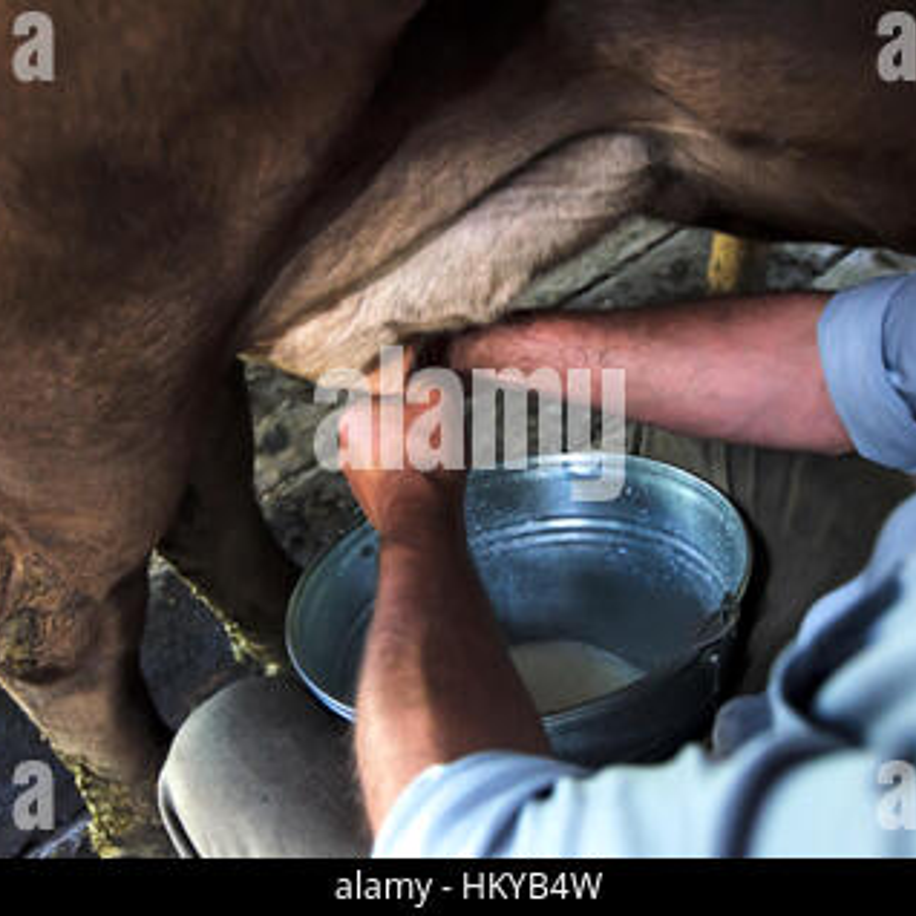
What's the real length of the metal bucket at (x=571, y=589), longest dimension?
29.0 centimeters
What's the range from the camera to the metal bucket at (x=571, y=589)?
128.7 centimeters
